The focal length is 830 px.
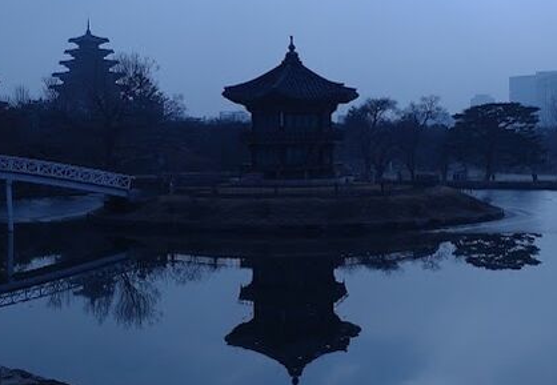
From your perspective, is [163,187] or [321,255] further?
[163,187]

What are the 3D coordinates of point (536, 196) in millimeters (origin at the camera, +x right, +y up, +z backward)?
(15728, -245, -50518)

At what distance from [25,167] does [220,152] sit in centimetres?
3043

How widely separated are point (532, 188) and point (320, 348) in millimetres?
44375

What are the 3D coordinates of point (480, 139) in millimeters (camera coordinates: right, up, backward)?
(15022, 3964, -61605)

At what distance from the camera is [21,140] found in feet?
170

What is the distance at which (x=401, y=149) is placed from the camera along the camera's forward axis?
65.9 meters

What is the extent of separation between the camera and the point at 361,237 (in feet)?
105

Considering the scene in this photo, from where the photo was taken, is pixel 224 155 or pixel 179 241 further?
pixel 224 155

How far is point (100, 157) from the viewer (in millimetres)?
51369

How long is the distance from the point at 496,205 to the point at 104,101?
2583 cm

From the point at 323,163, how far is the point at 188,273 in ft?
59.5

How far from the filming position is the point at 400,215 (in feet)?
116

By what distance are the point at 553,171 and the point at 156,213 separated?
168ft

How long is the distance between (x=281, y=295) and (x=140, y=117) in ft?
123

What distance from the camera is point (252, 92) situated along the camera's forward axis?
41.0 metres

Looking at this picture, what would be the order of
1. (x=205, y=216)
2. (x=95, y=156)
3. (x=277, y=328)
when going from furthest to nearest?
(x=95, y=156) → (x=205, y=216) → (x=277, y=328)

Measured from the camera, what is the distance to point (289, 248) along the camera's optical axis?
29.2m

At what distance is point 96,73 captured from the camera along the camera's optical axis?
7852 centimetres

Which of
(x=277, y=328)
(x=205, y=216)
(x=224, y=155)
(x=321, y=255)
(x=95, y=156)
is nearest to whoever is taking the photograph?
(x=277, y=328)

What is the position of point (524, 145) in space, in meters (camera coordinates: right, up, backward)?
(18.13, 3.44, -61.00)

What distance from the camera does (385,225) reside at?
111 feet

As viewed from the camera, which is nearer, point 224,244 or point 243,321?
point 243,321
